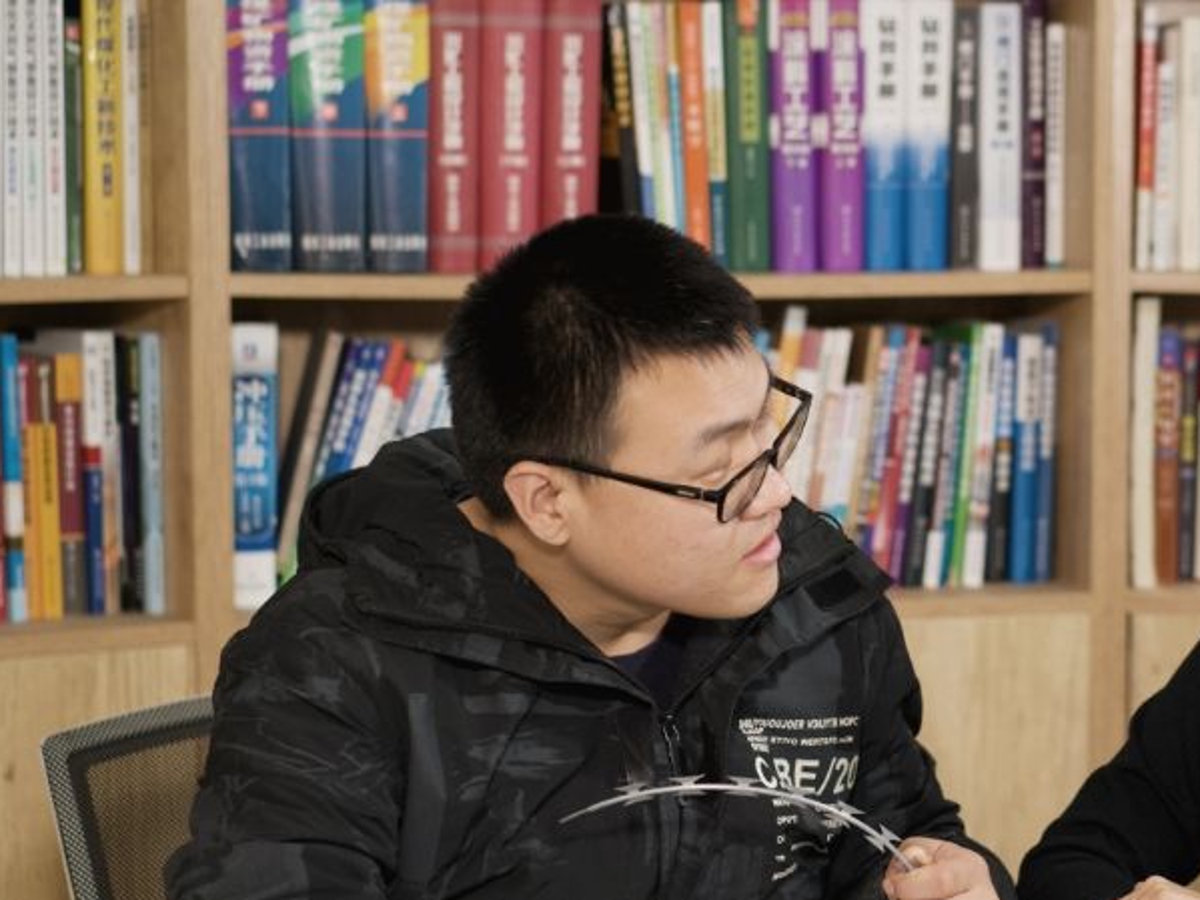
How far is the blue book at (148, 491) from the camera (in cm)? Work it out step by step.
Edge pixels: (146, 332), (155, 615)
Physical size ≈ 34.0 cm
Size in pixels = √((155 − 146)² + (615 − 332)²) = 283 px
Focal length ≈ 2450 px
Distance from the camera = focal length × physical size / size in pixels = 2450 × 34.0 / 283 = 294.3 cm
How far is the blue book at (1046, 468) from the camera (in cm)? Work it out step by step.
Edge pixels: (1050, 325), (1043, 581)
Physical size ≈ 34.0 cm
Size in pixels = √((1050 − 1043)² + (581 − 325)²) = 256 px
Distance from the camera = focal length × physical size / size in pixels = 2450 × 34.0 / 256 = 325.4 cm
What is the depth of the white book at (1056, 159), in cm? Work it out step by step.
Edge pixels: (1056, 22), (1055, 267)
Physical size ≈ 31.9 cm
Size in pixels = √((1056 − 1055)² + (267 − 22)²) = 245 px
Distance from the camera = focal length × physical size / size in pixels = 2450 × 31.9 / 245 = 319.0 cm
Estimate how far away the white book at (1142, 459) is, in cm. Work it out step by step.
Edge pixels: (1146, 296), (1142, 588)
Physical size ≈ 38.5 cm
Size in pixels = √((1146 − 1142)² + (588 − 296)²) = 292 px
Distance from the camera = focal length × physical size / size in pixels = 2450 × 38.5 / 292 = 323.0 cm
